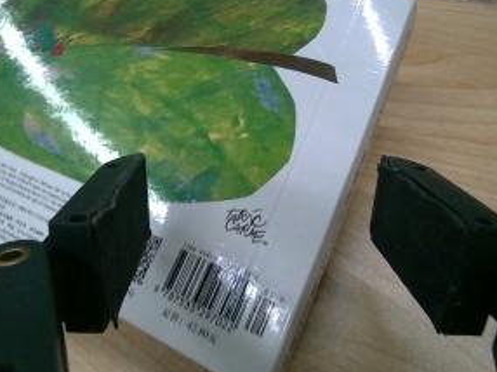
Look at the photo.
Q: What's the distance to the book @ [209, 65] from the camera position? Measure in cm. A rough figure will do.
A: It's roughly 12 cm from the lens.
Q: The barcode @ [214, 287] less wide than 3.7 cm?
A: Yes
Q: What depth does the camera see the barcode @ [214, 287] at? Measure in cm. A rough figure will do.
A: The depth is 10 cm.
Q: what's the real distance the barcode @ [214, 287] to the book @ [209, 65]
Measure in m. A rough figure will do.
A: About 0.07 m, straight-line.
